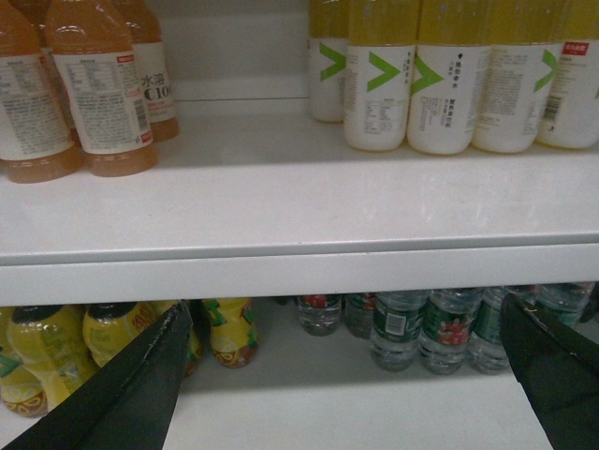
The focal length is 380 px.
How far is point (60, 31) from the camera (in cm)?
29.4
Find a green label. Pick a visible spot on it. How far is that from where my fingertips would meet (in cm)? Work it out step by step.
Where the fingertips would meet: at (342, 320), depth ≈ 10.0 cm
Green label: at (447, 328), depth ≈ 46.3 cm
Ahead = object depth - fingertip depth = 46.3 - 10.0 = 36.3 cm
Right of the fingertips ≈ 16.0 cm
Down from the fingertips ≈ 9.2 cm
Distance = √(ahead² + right² + down²) = √(36.3² + 16.0² + 9.2²) = 40.7 cm
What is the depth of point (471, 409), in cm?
46.8
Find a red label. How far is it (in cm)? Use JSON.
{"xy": [577, 49], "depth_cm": 34.8}
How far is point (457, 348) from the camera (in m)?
0.479
